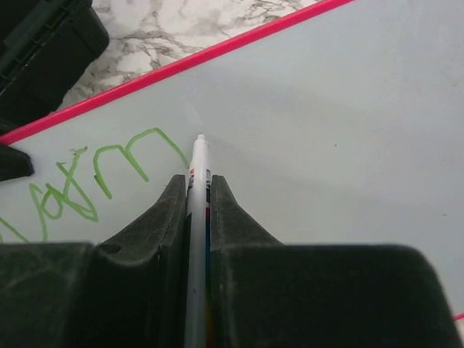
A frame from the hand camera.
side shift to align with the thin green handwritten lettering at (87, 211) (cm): left 7.1
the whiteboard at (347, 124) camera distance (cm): 21.2
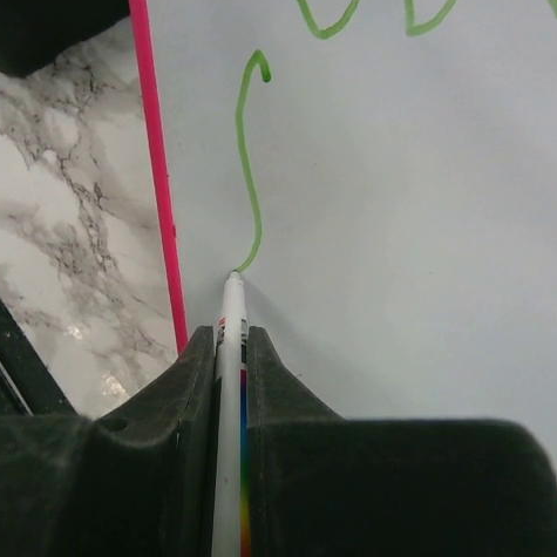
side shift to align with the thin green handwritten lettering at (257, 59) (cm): right 0.8
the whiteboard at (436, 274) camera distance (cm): 17.7
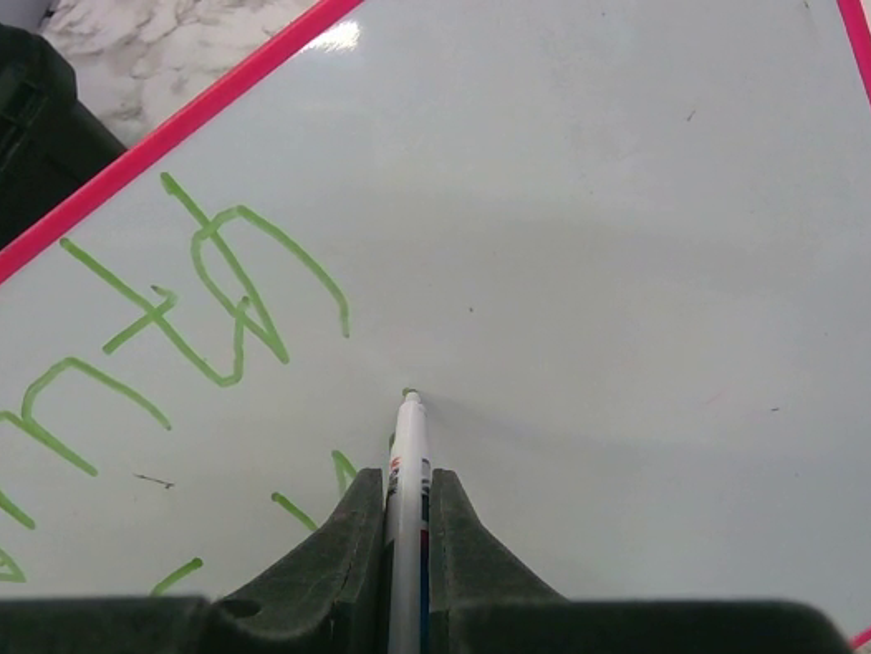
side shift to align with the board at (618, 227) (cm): right 5.6
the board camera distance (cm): 18.0
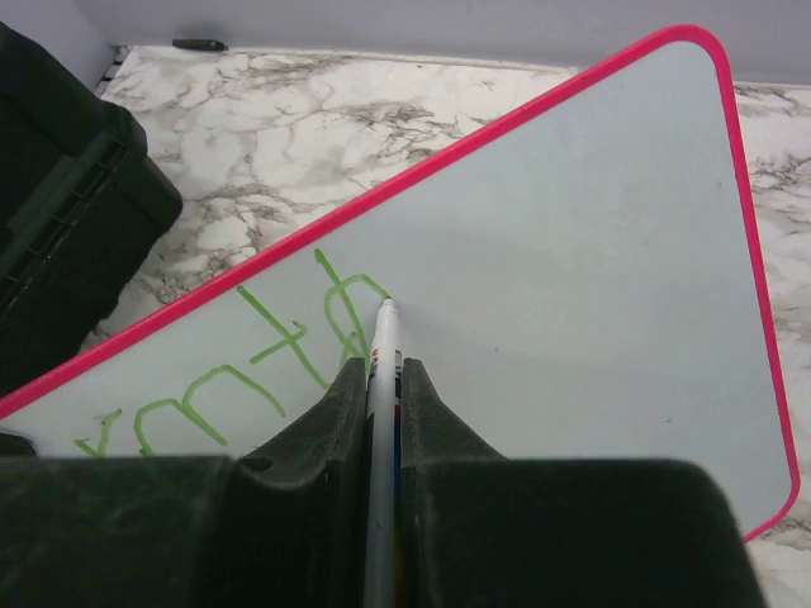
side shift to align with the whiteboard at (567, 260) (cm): right 7.2
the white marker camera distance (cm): 8.4
